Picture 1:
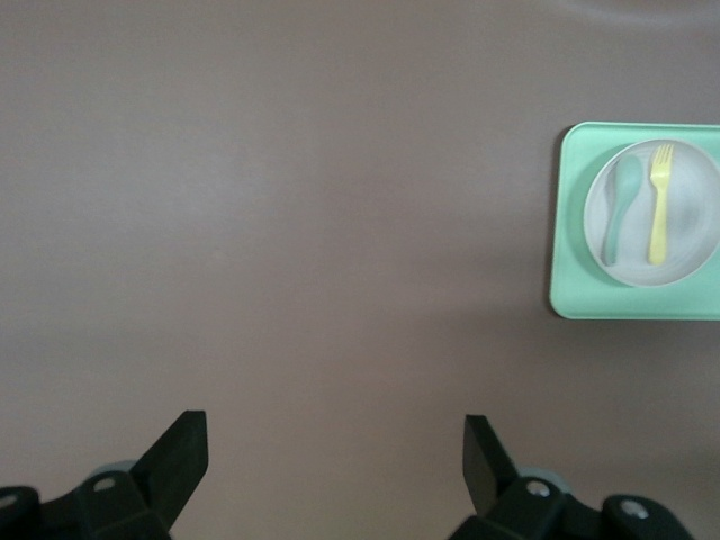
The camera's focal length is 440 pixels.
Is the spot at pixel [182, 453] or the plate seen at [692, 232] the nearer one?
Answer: The spot at pixel [182, 453]
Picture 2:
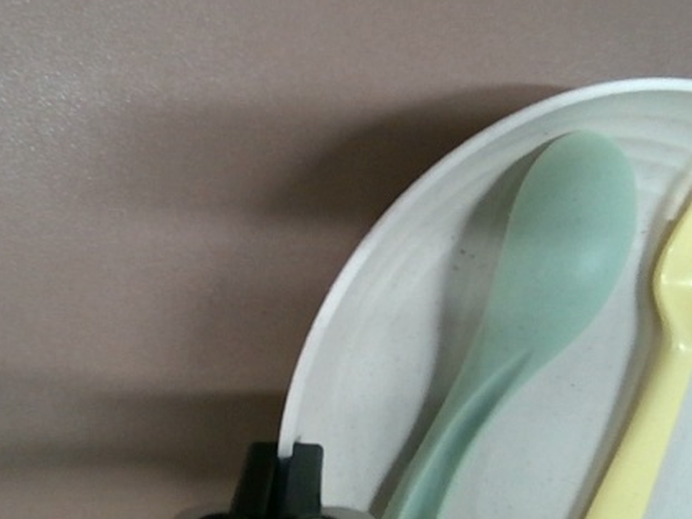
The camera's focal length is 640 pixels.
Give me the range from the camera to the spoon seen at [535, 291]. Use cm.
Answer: 17.1 centimetres
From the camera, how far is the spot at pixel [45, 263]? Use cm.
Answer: 17.2 centimetres
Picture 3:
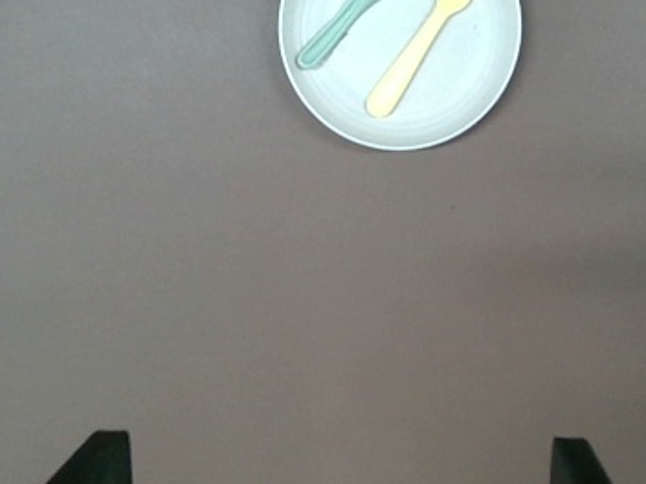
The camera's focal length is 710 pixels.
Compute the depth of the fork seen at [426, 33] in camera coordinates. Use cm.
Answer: 58.5 centimetres
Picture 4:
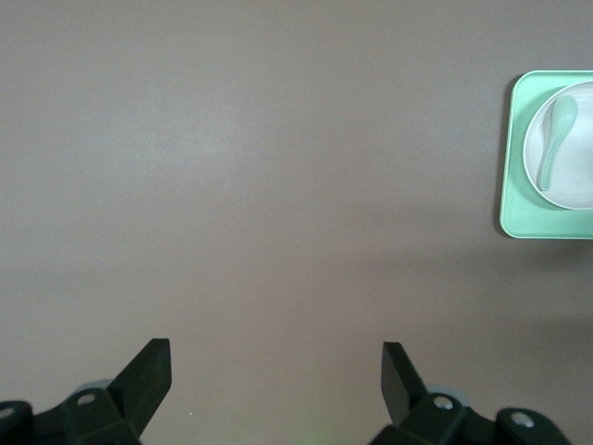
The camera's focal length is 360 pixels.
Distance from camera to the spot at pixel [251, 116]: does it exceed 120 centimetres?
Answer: No
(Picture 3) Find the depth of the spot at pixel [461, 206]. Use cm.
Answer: 62.2 centimetres
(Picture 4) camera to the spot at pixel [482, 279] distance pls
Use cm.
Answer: 61.9 centimetres
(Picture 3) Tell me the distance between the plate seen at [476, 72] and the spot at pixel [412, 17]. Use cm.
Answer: 7.2 centimetres
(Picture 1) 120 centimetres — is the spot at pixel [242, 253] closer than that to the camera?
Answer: Yes
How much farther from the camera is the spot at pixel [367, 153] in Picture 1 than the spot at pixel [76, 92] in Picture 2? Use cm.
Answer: 41.0 centimetres
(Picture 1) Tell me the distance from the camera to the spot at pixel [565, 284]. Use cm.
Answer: 60.6 centimetres
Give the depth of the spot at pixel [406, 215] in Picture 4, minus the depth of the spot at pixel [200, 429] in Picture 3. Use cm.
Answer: -9.2 centimetres
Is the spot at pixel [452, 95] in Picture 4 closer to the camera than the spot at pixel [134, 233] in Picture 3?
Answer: Yes
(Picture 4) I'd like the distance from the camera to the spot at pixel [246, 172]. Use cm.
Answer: 60.0 centimetres
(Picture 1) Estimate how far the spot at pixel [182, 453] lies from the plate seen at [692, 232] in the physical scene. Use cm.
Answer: 69.8 centimetres
